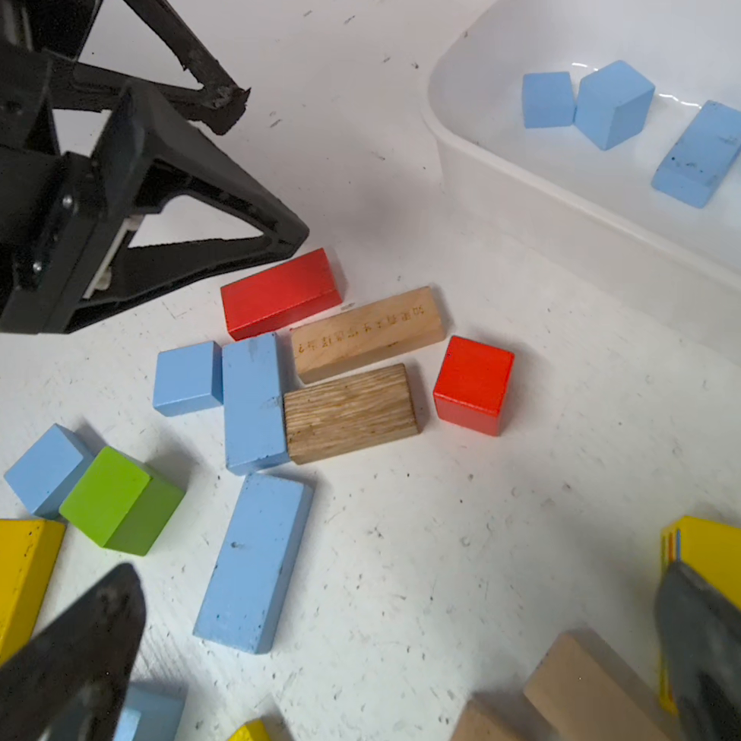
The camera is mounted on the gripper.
- From the camera's view, to catch the green block at (123, 502) before it topples sideways into the blue block at (245, 597), put the support on its right or left side?
= right
- If rows were numbered upward starting from the bottom edge, which of the blue cube at (614, 94) or the green block at (123, 502) would be in a lower-numbered row?
= the green block
- If you convert top-origin pixel y to y-up coordinates using y' = height - y, which has the smaller y', the green block at (123, 502) or the blue cube at (614, 94)?
= the green block
- Looking from the camera, should the label 'the green block at (123, 502) is on the right of the blue block at (245, 597)' be rejected?
= yes
